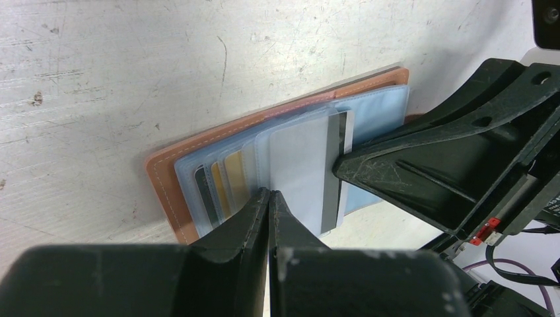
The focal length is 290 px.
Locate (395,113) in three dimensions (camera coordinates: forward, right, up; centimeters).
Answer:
(18.2, 7.5, 3.1)

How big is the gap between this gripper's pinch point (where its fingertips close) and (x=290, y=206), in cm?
2.7

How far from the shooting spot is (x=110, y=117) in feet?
0.346

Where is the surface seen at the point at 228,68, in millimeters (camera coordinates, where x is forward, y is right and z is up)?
(120, -21, 39)

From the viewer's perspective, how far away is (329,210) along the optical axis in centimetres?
19.0

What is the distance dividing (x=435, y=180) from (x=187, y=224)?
13.9cm

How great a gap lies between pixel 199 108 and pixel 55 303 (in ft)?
0.332

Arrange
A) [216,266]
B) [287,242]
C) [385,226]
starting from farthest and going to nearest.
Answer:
[385,226] > [287,242] > [216,266]

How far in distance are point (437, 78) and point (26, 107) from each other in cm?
23.2

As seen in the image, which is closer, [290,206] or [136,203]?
[136,203]

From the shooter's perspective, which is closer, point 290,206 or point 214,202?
point 214,202

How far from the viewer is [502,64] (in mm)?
167

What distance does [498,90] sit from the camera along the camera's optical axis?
0.538 feet

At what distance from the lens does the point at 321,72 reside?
0.147 m

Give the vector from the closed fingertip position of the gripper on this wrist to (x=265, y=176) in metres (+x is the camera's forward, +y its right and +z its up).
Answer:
(0.001, -0.002, 0.010)

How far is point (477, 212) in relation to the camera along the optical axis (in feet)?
0.518

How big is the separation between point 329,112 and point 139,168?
9.7 centimetres

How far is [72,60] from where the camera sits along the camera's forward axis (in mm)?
91

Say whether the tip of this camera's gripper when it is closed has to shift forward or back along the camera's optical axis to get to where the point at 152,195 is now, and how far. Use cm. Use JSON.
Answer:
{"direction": "back", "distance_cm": 1.8}

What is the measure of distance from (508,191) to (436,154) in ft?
0.131

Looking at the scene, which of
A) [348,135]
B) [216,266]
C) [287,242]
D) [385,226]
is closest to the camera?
[216,266]

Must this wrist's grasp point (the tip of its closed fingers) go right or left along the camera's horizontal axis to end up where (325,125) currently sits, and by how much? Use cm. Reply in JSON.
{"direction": "right", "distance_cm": 3.1}

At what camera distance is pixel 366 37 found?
0.151 metres

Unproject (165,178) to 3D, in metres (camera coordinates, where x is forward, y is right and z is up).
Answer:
(0.128, -0.051, -0.007)

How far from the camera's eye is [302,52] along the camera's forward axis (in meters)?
0.135

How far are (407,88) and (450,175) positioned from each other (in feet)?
0.190

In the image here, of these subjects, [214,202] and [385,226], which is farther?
[385,226]
